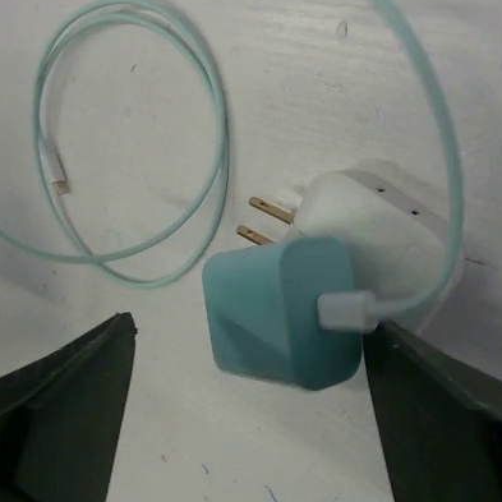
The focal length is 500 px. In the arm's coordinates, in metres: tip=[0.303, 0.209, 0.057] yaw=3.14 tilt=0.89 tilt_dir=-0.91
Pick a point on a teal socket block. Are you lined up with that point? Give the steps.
Teal socket block: pixel (261, 290)
Going straight down, the gripper lands at: (248, 326)
Error right in the image ≈ 0.007 m
Error up in the image ≈ 0.013 m
Image right, in the arm's axes = (cos(yaw), sin(yaw)) = (cos(3.14), sin(3.14)) = (-1.000, 0.002)
Image up, in the arm's axes = (-sin(yaw), cos(yaw)) = (-0.002, -1.000)
Move = error right * image right + error up * image up = 0.007 * (-1.000, 0.002) + 0.013 * (-0.002, -1.000) = (-0.007, -0.013) m
New position = tip + move = (0.303, 0.209) + (-0.007, -0.013) = (0.296, 0.196) m
Distance to move = sqrt((-0.007)^2 + (-0.013)^2) = 0.015 m
Lined up (within 0.02 m)? 0.015 < 0.02, so yes
